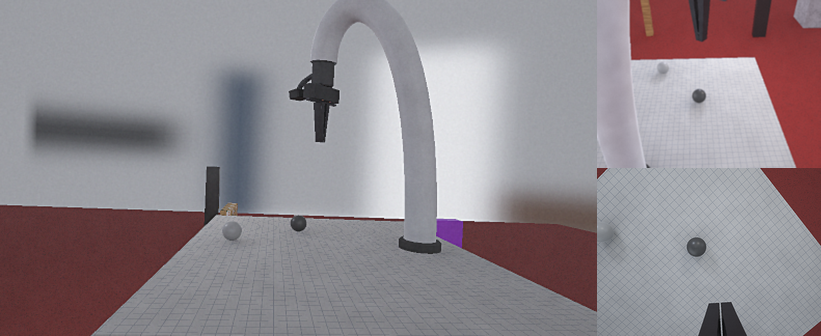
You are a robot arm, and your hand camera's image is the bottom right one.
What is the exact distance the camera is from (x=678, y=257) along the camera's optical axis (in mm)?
354

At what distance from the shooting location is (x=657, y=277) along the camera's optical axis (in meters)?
0.362

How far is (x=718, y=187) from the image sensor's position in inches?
12.94

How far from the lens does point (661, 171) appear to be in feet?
1.069

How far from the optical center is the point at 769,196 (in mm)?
330

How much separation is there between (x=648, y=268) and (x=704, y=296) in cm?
14.7

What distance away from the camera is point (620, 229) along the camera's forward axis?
0.346 meters

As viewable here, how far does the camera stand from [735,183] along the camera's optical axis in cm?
32.7

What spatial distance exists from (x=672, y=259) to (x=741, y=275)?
0.556ft

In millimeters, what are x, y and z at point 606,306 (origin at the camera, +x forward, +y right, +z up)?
(374, -244, -130)

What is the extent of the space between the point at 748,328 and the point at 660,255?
11.28 inches

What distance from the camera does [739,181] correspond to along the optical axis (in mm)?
326

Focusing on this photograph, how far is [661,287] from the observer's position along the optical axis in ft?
1.200

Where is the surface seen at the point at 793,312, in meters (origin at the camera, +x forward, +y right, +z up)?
(0.373, 0.219, -0.156)

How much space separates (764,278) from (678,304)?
22.3 centimetres

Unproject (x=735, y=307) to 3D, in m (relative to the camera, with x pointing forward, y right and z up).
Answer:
(0.372, 0.067, -0.141)

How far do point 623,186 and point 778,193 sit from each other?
341mm

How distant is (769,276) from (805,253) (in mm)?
104
